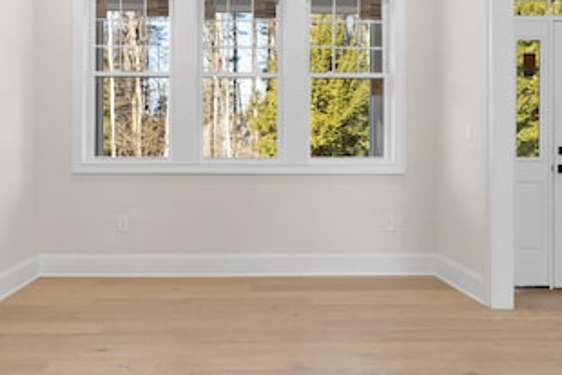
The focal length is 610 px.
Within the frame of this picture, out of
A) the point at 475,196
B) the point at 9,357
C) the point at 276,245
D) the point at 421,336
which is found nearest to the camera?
the point at 9,357

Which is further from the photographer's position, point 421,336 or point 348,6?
point 348,6

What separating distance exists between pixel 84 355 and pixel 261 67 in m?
3.15

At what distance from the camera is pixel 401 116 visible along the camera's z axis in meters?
5.28

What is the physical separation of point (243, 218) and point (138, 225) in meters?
0.90

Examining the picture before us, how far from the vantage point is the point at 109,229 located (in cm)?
509

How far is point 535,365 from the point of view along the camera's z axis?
2904 millimetres

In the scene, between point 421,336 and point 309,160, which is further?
point 309,160

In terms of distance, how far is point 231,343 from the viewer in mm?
3161

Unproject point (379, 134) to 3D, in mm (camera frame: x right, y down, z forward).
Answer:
(857, -458, 5432)

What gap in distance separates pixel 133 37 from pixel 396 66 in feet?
7.46

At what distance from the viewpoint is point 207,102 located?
5277 millimetres

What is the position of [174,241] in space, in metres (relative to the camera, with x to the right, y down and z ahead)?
(-0.91, 0.47, 5.15)

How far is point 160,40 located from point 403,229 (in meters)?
2.65

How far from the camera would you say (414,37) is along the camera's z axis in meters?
5.30

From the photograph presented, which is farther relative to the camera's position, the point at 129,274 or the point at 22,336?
the point at 129,274

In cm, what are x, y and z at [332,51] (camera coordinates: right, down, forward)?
(44, -118, 538)

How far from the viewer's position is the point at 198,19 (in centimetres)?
522

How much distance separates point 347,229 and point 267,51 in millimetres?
1683

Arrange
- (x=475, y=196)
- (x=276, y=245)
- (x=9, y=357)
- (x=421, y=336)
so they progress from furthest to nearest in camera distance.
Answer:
(x=276, y=245) > (x=475, y=196) > (x=421, y=336) > (x=9, y=357)

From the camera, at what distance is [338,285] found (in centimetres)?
483

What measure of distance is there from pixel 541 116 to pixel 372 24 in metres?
1.60

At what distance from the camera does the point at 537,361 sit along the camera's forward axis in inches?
117
